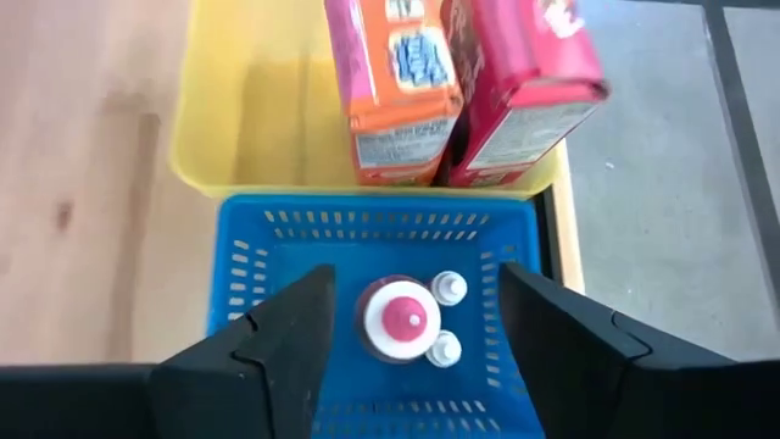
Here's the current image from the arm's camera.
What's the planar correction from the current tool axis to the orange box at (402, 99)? 6 mm to the left; 46 mm up
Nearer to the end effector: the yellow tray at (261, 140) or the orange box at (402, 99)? orange box
